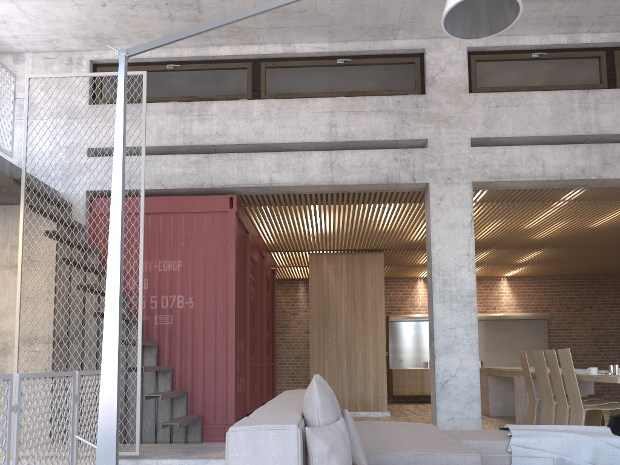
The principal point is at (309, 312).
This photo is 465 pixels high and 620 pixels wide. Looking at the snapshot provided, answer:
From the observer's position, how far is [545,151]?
653cm

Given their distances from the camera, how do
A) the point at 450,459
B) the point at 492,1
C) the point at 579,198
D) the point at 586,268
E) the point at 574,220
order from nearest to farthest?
the point at 492,1
the point at 450,459
the point at 579,198
the point at 574,220
the point at 586,268

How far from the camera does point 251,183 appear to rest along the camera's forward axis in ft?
21.8

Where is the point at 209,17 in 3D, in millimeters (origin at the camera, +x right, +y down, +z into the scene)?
(-1191, -3481, 6274)

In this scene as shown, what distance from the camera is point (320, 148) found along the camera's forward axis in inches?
271

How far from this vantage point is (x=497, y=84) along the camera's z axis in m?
6.74

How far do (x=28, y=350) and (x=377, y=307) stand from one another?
6.14 m

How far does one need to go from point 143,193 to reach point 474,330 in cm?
409

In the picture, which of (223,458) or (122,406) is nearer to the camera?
(223,458)

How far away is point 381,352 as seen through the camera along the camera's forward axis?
10.3 metres

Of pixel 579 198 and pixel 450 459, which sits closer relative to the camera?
pixel 450 459

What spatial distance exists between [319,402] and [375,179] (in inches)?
178

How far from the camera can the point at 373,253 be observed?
34.3ft

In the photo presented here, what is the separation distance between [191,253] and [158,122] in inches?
68.4

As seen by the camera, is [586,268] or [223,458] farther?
[586,268]

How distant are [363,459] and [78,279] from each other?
197 inches

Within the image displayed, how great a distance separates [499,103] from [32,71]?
5988 millimetres

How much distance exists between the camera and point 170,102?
22.5 ft

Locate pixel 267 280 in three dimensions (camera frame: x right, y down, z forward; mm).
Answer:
(-806, -610, 10169)

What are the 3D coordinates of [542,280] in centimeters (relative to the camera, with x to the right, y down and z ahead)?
(622, -87, 1422)

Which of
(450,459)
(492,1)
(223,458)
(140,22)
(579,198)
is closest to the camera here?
(492,1)

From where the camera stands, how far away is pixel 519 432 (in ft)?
14.0

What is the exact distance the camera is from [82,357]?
21.4ft
